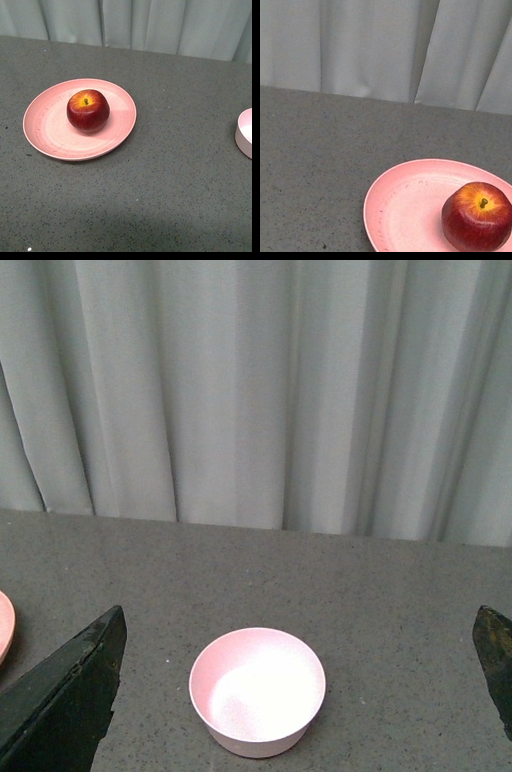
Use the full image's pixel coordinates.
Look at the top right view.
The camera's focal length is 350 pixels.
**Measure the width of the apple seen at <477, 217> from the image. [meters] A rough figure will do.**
Something like 0.08 meters.

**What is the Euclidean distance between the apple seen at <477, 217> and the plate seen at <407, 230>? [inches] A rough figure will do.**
About 4 inches.

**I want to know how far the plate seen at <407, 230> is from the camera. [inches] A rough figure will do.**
Its depth is about 17 inches.

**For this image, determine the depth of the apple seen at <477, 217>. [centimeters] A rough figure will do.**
Around 38 centimeters.

